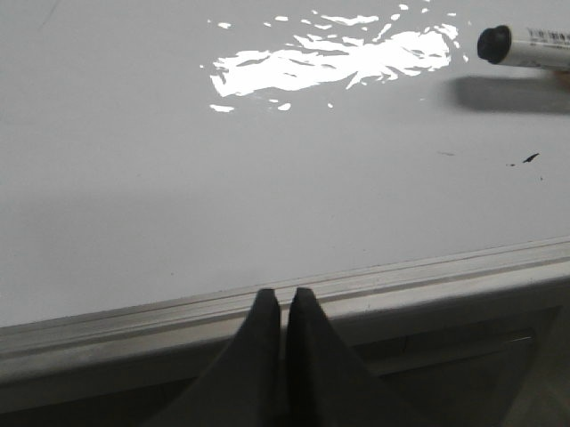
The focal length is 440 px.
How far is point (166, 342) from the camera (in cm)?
14.9
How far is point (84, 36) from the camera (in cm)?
19.8
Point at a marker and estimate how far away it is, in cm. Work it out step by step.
Position in the image: (525, 46)
Edges: (522, 66), (526, 29)
Size in pixels = √((526 − 522)² + (66 − 29)²) = 37 px
Real size ≈ 1.6 cm
Distance = focal length × real size ÷ size in pixels = 440 × 1.6 ÷ 37 = 19.0 cm
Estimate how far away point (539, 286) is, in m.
0.186
